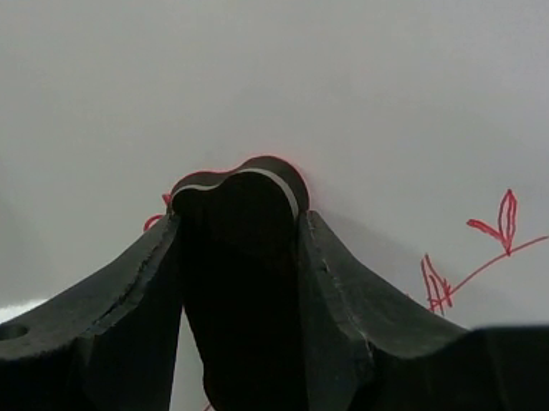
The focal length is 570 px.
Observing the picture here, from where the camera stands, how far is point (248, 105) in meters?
0.154

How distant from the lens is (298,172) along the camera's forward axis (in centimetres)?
16.1

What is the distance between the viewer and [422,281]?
0.173 meters

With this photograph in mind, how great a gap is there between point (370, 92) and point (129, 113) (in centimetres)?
6.7

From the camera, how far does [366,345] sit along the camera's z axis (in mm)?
67

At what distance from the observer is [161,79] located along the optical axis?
153 millimetres

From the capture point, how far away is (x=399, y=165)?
6.24 inches

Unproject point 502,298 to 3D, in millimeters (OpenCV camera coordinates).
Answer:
(68, 28, 173)

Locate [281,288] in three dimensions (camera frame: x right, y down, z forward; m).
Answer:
(0.002, 0.021, 0.148)

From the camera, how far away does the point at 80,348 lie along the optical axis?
68 millimetres

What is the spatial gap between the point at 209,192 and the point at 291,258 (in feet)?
0.088

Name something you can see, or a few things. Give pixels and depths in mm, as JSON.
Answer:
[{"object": "black eraser", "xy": [238, 307], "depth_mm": 151}]

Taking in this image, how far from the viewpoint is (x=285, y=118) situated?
6.11 inches

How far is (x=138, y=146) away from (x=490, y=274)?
11.0 centimetres
